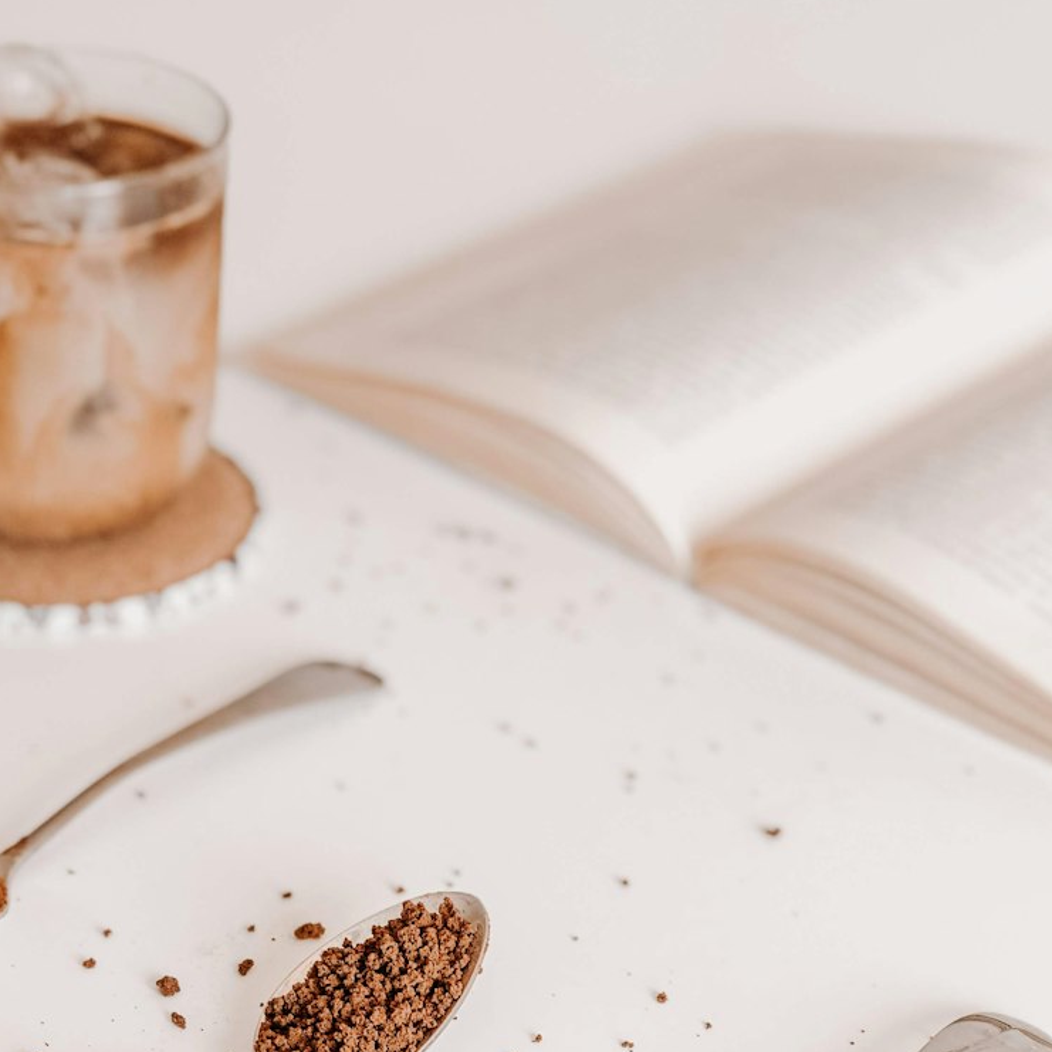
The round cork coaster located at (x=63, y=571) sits 26in from the camera.
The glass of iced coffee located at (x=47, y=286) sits 25in from the camera.
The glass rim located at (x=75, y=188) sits 24in from the camera.
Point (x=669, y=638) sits 27in from the camera.
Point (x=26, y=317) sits 25in from the camera.
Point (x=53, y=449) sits 26in from the camera.
